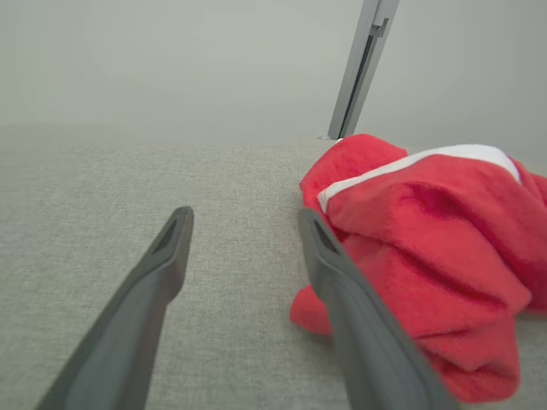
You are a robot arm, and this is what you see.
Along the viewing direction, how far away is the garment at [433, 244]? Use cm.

About 10.9 centimeters

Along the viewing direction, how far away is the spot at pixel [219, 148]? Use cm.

About 33.6 centimeters

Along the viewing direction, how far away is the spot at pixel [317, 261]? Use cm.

About 8.3 centimeters

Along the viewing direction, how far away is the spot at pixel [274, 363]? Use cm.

About 14.8 centimeters

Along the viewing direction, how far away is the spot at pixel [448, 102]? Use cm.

About 66.8 centimeters

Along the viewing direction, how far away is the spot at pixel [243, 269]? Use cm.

About 18.9 centimeters

